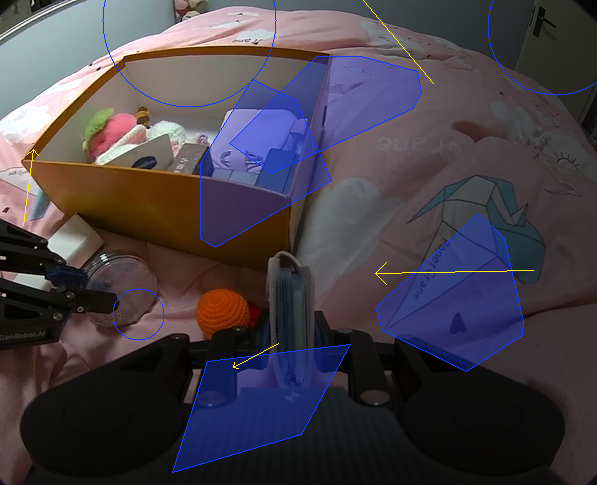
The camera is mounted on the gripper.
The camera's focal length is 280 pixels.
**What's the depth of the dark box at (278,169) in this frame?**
I'd estimate 21.7 centimeters.

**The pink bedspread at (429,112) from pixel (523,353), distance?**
Around 26.1 centimeters, point to point.

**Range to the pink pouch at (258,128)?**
Roughly 29.2 centimeters from the viewpoint.

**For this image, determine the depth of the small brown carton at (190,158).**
The camera is 20.6 centimeters from the small brown carton at (190,158).

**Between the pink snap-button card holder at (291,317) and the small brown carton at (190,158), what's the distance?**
Looks like 15.5 centimeters.

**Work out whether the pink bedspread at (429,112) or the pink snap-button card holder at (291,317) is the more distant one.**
The pink bedspread, it's more distant.

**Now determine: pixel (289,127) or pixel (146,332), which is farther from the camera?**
Pixel (289,127) is further away.

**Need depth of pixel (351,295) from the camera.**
Estimated at 21.9 centimeters.

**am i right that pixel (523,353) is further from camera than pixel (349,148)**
No

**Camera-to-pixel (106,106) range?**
I'd estimate 28.2 centimeters.

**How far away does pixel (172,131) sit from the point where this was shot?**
Depth: 23.2 centimeters.

